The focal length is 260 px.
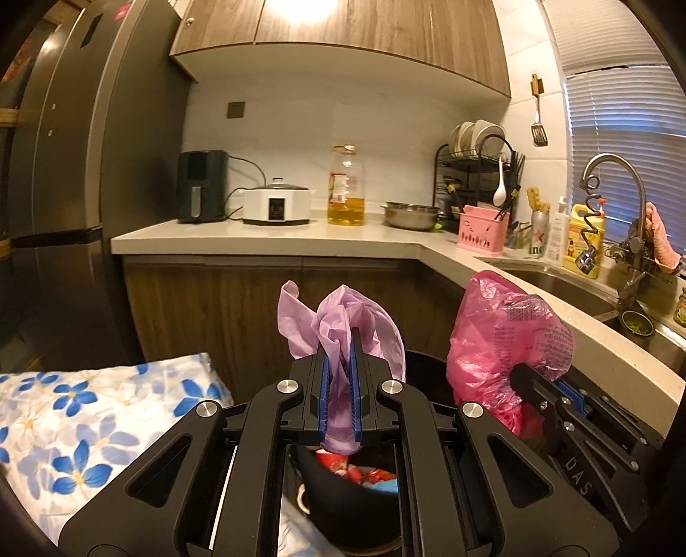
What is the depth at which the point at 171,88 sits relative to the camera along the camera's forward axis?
2.456 feet

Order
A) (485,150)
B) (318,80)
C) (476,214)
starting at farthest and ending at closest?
1. (318,80)
2. (485,150)
3. (476,214)

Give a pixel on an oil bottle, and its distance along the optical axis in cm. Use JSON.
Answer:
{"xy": [347, 188], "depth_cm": 102.1}

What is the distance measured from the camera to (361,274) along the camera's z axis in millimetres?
777

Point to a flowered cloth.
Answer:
(85, 411)

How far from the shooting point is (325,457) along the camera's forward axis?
1.071 feet

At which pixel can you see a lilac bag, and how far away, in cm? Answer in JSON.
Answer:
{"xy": [343, 321], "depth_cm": 12.3}

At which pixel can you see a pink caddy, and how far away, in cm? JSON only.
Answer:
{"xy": [482, 227], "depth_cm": 69.5}

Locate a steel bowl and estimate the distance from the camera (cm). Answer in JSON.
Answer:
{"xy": [411, 214], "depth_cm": 107.6}

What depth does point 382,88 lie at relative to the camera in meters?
1.101

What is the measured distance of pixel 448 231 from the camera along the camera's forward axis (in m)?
1.216

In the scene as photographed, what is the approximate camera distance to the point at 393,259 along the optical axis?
2.556 feet

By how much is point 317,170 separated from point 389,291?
2.343ft

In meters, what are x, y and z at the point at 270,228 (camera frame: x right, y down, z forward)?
(-0.237, -0.151, 0.856)

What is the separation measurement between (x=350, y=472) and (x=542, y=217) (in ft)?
3.310

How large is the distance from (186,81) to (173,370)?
4.291 feet

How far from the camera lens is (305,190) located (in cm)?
97.3

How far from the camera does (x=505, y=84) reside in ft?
2.721

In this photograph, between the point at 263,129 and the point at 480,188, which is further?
the point at 263,129

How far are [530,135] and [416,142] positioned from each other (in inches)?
23.89

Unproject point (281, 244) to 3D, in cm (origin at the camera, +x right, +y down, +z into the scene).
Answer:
(-16.2, -7.7, 70.1)

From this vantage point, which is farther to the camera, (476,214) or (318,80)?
(318,80)
